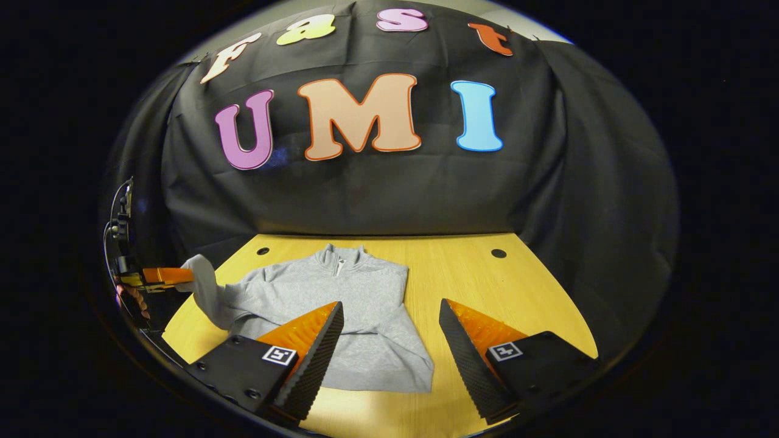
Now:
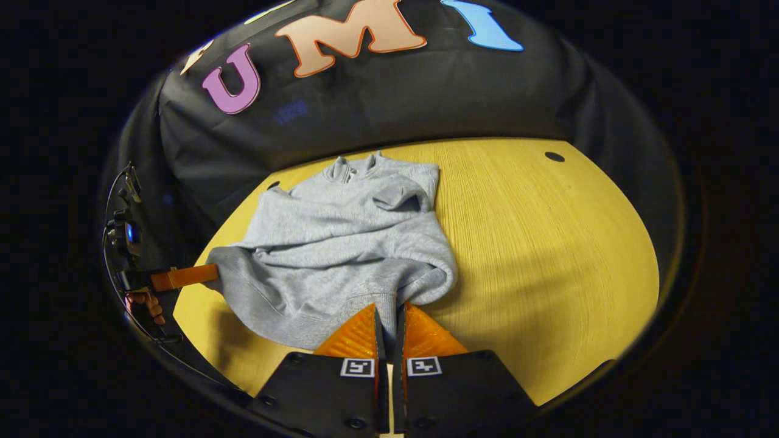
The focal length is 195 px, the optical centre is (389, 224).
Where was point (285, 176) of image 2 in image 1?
[273, 244]
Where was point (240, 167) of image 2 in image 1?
[230, 220]
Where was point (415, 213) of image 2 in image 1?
[391, 306]
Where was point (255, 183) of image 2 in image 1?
[241, 239]
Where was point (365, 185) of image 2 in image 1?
[352, 276]
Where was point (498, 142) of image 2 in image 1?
[455, 239]
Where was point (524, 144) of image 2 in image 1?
[476, 243]
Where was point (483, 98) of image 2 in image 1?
[451, 204]
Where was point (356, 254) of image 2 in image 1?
[356, 331]
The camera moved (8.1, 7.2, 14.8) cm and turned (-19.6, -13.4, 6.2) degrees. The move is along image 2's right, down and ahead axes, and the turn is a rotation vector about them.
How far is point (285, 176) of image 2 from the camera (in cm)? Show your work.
Match in image 1: (273, 244)
Lens distortion: too large to triangulate
Estimated depth ≈ 58.9 cm
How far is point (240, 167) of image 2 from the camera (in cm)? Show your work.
Match in image 1: (230, 220)
Lens distortion: too large to triangulate
Estimated depth ≈ 57.5 cm
